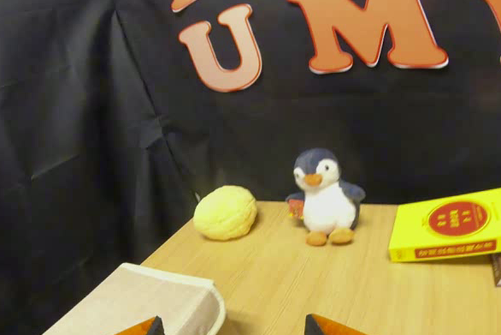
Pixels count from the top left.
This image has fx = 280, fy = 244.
What's the minimum gripper opening that fits around the pale yellow round plush at (225,213)? No need to be exact. 16 centimeters
Between the pale yellow round plush at (225,213) and the penguin plush at (331,196), which is at greater depth? the pale yellow round plush
